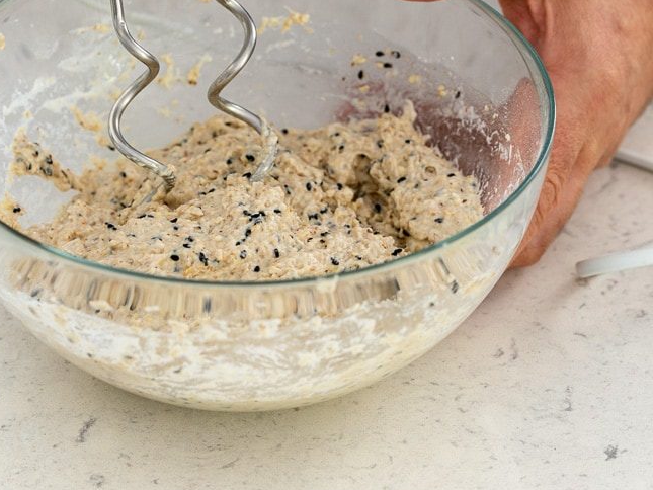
How long is the bread dough? (Unit: centimeters) 19.7
What depth does the camera see the bread dough at? (Unit: centimeters) 70.5
